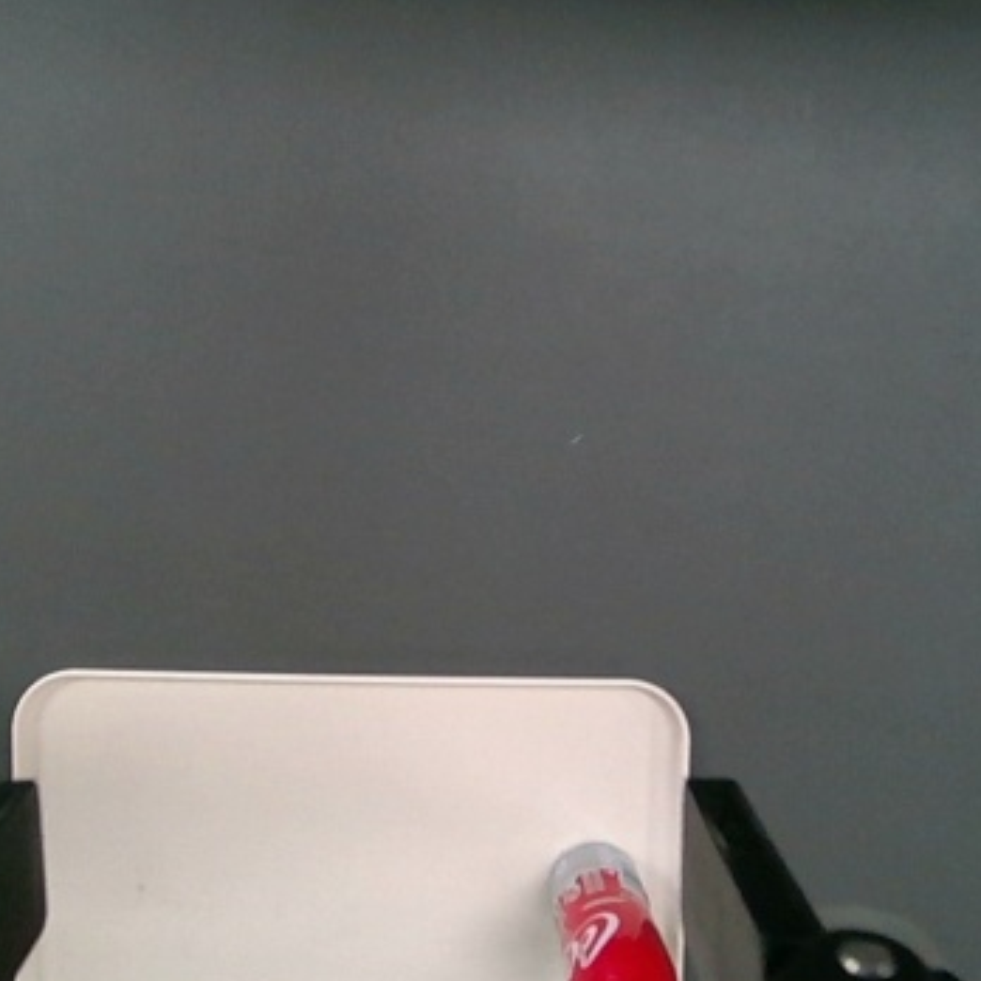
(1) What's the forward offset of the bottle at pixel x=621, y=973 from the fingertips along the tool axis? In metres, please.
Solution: Around 0.300 m forward.
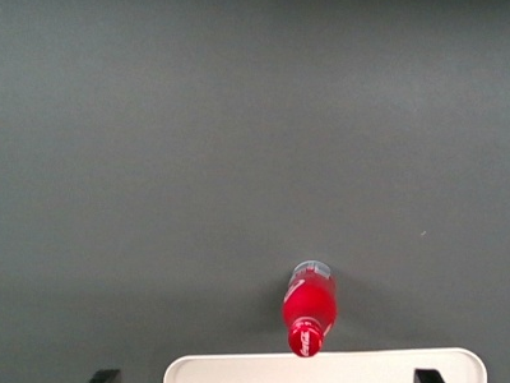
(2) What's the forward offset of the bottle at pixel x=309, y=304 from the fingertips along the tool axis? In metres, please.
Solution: Around 0.264 m forward.
